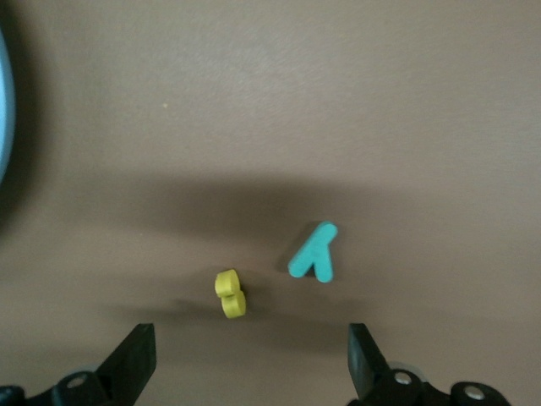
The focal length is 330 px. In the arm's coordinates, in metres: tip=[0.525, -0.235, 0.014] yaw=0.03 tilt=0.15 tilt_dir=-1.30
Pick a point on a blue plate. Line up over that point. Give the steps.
Blue plate: pixel (8, 141)
Going straight down, the gripper lands at: (253, 309)
Error right in the image ≈ -0.101 m
Error up in the image ≈ 0.096 m
Image right, in the arm's axes = (cos(yaw), sin(yaw)) = (cos(0.03), sin(0.03)) = (1.000, 0.030)
Image up, in the arm's axes = (-sin(yaw), cos(yaw)) = (-0.030, 1.000)
Move = error right · image right + error up · image up = -0.101 · (1.000, 0.030) + 0.096 · (-0.030, 1.000) = (-0.104, 0.093) m
Goal = tip + move = (0.525, -0.235) + (-0.104, 0.093) = (0.421, -0.142) m
Length of the move = √((-0.104)² + 0.093²) = 0.140 m
Already lined up (within 0.02 m)? 0.140 ≥ 0.02, so no
